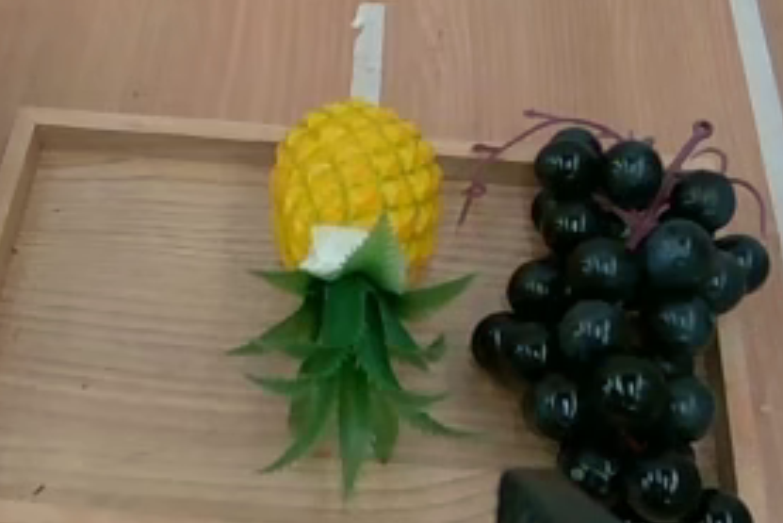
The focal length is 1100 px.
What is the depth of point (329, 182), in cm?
34.4
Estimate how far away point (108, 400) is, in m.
0.364
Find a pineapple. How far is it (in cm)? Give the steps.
Pixel: (354, 179)
Opposite edges: (337, 446), (375, 106)
Span in the image = √((375 - 337)² + (446 - 106)²) = 342 px
True span ≈ 11.1 cm
Distance from the camera = focal length × true span / span in the image = 1100 × 11.1 / 342 = 35.7 cm
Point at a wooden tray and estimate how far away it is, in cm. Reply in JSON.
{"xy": [91, 422], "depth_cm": 35.9}
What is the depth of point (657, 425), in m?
0.312
